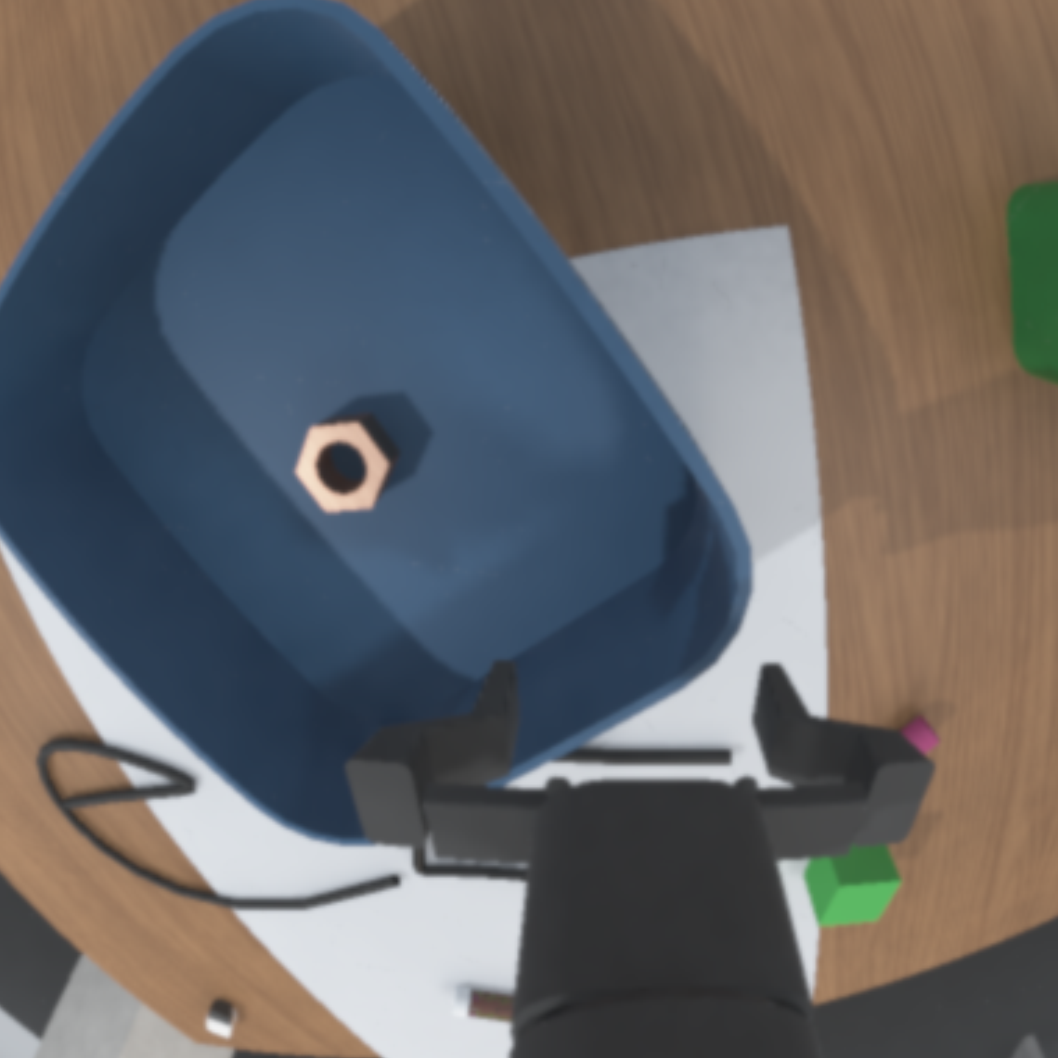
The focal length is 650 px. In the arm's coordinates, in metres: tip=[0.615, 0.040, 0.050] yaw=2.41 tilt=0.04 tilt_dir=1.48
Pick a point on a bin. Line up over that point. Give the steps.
Bin: at (282, 316)
Going straight down, the gripper lands at: (626, 587)
Error right in the image ≈ -0.104 m
Error up in the image ≈ 0.092 m
Image right, in the arm's axes = (cos(yaw), sin(yaw)) = (cos(2.41), sin(2.41)) = (-0.744, 0.668)
Image up, in the arm's axes = (-sin(yaw), cos(yaw)) = (-0.668, -0.744)
Move = error right × image right + error up × image up = -0.104 × (-0.744, 0.668) + 0.092 × (-0.668, -0.744) = (0.016, -0.138) m
Goal = tip + move = (0.615, 0.040) + (0.016, -0.138) = (0.631, -0.098) m
Distance to move = √(0.016² + (-0.138)²) = 0.139 m
Lined up before the move (within 0.02 m)? 0.139 ≥ 0.02, so no
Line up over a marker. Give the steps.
Marker: at (483, 1003)
Going straight down, the gripper lands at: (626, 587)
Error right in the image ≈ -0.074 m
Error up in the image ≈ -0.269 m
Image right, in the arm's axes = (cos(yaw), sin(yaw)) = (cos(2.41), sin(2.41)) = (-0.744, 0.668)
Image up, in the arm's axes = (-sin(yaw), cos(yaw)) = (-0.668, -0.744)
Move = error right × image right + error up × image up = -0.074 × (-0.744, 0.668) + (-0.269) × (-0.668, -0.744) = (0.235, 0.151) m
Goal = tip + move = (0.615, 0.040) + (0.235, 0.151) = (0.850, 0.191) m
Distance to move = √(0.235² + 0.151²) = 0.279 m
Lined up before the move (within 0.02 m)? 0.279 ≥ 0.02, so no
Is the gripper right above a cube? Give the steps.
Cube: at (850, 886)
Going straight down, the gripper lands at: (626, 587)
Error right in the image ≈ 0.101 m
Error up in the image ≈ -0.129 m
Image right, in the arm's axes = (cos(yaw), sin(yaw)) = (cos(2.41), sin(2.41)) = (-0.744, 0.668)
Image up, in the arm's axes = (-sin(yaw), cos(yaw)) = (-0.668, -0.744)
Move = error right × image right + error up × image up = 0.101 × (-0.744, 0.668) + (-0.129) × (-0.668, -0.744) = (0.011, 0.163) m
Goal = tip + move = (0.615, 0.040) + (0.011, 0.163) = (0.626, 0.203) m
Distance to move = √(0.011² + 0.163²) = 0.163 m
Lined up (within 0.02 m)? 0.163 ≥ 0.02, so no
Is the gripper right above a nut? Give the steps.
Nut: at (332, 477)
Going straight down, the gripper lands at: (626, 587)
Error right in the image ≈ -0.090 m
Error up in the image ≈ 0.042 m
Image right, in the arm's axes = (cos(yaw), sin(yaw)) = (cos(2.41), sin(2.41)) = (-0.744, 0.668)
Image up, in the arm's axes = (-sin(yaw), cos(yaw)) = (-0.668, -0.744)
Move = error right × image right + error up × image up = -0.090 × (-0.744, 0.668) + 0.042 × (-0.668, -0.744) = (0.039, -0.091) m
Goal = tip + move = (0.615, 0.040) + (0.039, -0.091) = (0.654, -0.051) m
Distance to move = √(0.039² + (-0.091)²) = 0.099 m
Lined up (within 0.02 m)? 0.099 ≥ 0.02, so no
